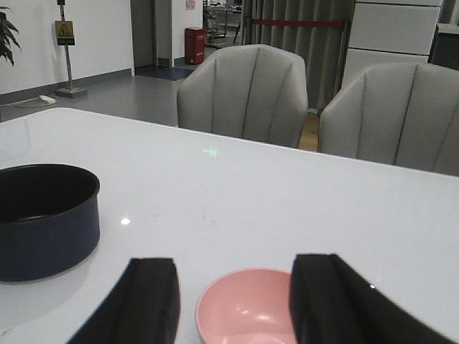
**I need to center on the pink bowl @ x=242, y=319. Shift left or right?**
right

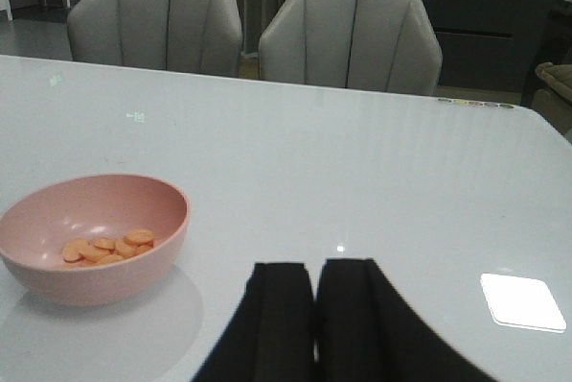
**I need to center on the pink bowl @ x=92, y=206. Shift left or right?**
left

